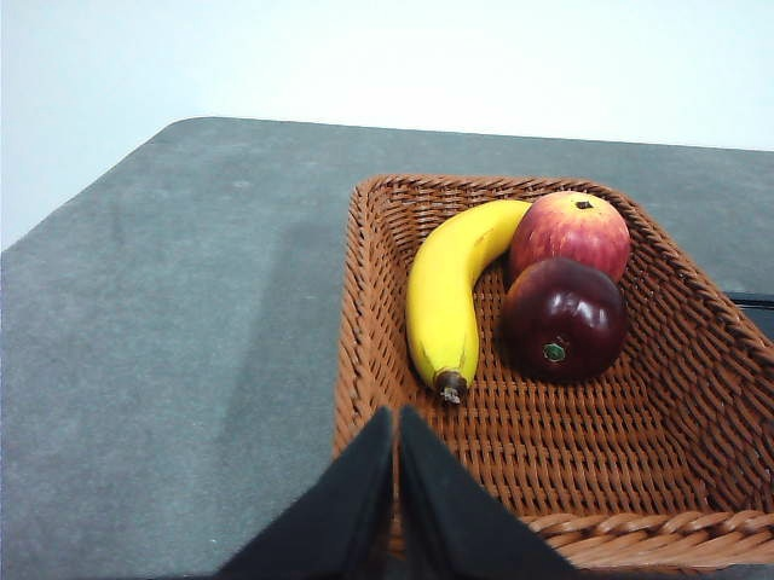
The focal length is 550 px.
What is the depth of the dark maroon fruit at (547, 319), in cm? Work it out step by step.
True span ≈ 6.1 cm
Endpoints: (502, 319), (627, 319)
Apparent span = 627 - 502 = 125 px
Distance = focal length × true span / apparent span = 550 × 6.1 / 125 = 26.8 cm
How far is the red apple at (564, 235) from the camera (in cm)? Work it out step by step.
True span ≈ 6.5 cm
Endpoints: (514, 235), (628, 236)
Apparent span = √((628 - 514)² + (236 - 235)²) = 114 px
Distance = focal length × true span / apparent span = 550 × 6.5 / 114 = 31.4 cm
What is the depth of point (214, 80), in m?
0.661
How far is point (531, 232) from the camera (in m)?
0.329
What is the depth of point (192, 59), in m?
0.649
